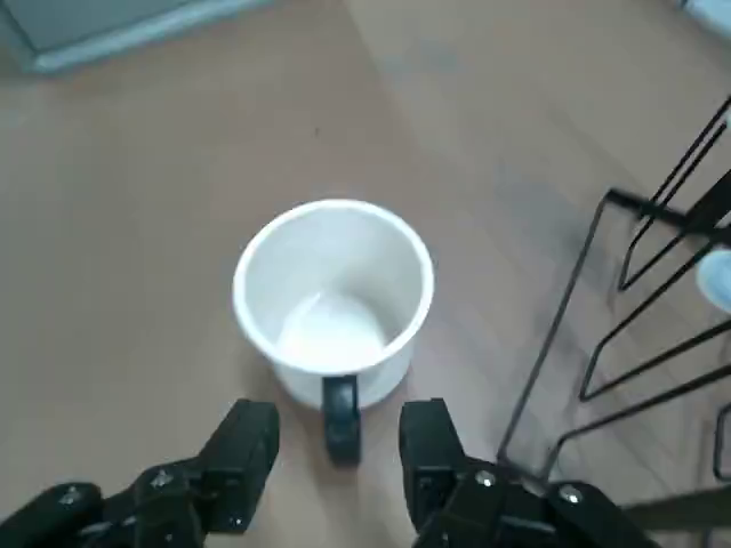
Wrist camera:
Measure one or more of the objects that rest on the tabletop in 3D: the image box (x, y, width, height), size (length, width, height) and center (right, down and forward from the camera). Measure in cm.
- white mug: [233, 200, 201, 265], [10.8, 9.2, 8.8], [-1.8, 3.1, 24.1] cm

